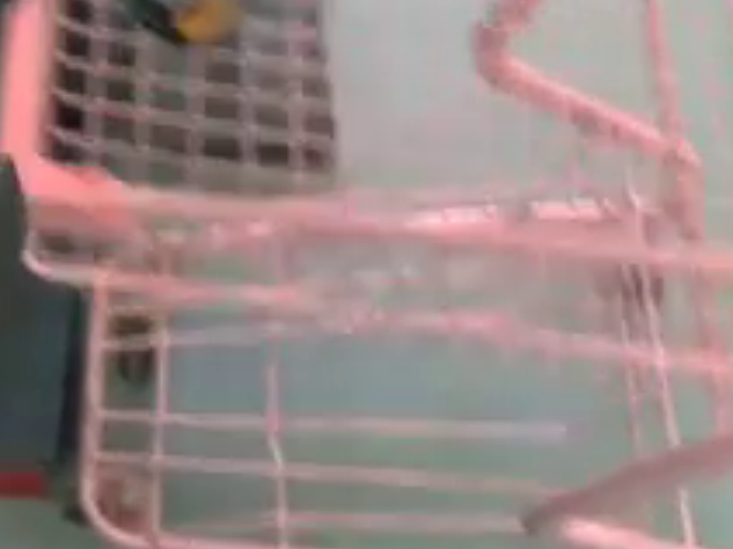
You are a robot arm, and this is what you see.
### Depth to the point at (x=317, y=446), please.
110.5 centimeters

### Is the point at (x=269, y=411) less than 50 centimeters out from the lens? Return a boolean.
false

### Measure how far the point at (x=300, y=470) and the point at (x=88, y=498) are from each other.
21.0 centimeters

